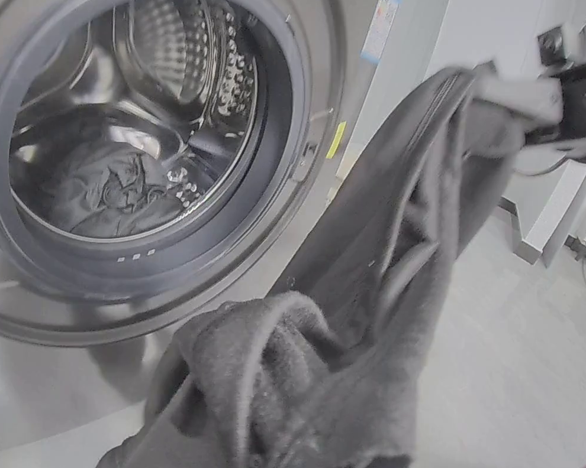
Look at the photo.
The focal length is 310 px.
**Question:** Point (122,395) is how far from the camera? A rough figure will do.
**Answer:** Point (122,395) has a depth from the camera of 0.43 meters.

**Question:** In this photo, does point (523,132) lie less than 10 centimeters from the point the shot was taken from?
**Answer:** No

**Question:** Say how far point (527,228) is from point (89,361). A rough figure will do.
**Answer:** The distance from point (527,228) to point (89,361) is 2.14 meters.

